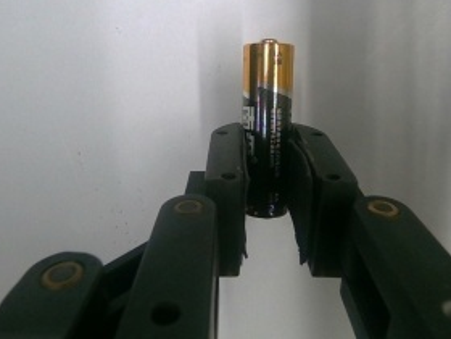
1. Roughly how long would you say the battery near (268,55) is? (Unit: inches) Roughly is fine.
about 2 inches
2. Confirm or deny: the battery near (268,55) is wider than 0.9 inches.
no
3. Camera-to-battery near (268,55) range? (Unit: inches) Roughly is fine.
about 3 inches
